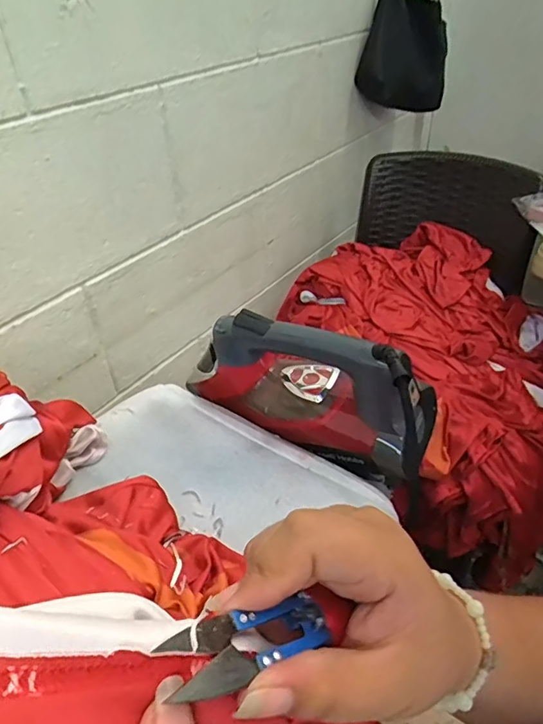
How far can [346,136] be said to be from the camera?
1.099 m

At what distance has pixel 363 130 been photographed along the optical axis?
1.172 meters

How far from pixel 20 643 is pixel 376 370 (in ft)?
1.230

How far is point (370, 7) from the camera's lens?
98.0 centimetres

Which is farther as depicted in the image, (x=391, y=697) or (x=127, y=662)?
(x=391, y=697)

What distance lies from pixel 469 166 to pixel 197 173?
0.518m

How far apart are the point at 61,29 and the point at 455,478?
30.24 inches

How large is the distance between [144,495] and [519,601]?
278mm

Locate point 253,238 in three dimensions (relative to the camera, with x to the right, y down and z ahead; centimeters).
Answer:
(-3.5, -23.3, 95.3)

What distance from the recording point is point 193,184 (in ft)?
2.546

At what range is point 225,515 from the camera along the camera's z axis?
442 mm

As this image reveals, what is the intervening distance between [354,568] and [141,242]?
2.137 feet

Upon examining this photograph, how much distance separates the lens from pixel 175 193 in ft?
2.465

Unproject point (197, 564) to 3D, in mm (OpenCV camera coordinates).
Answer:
(-54, 149, 370)

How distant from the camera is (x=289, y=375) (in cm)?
54.3

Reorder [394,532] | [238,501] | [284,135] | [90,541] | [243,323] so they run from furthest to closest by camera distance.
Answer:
[284,135]
[243,323]
[238,501]
[90,541]
[394,532]

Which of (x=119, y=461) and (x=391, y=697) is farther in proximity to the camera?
(x=119, y=461)

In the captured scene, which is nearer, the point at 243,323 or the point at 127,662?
the point at 127,662

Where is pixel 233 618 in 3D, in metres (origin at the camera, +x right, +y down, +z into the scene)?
(-0.013, 0.089, 0.175)

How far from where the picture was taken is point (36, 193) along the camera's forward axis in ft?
1.906

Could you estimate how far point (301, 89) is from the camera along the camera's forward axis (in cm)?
90.8

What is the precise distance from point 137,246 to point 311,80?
470 millimetres

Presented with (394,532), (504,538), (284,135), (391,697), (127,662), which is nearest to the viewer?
(127,662)
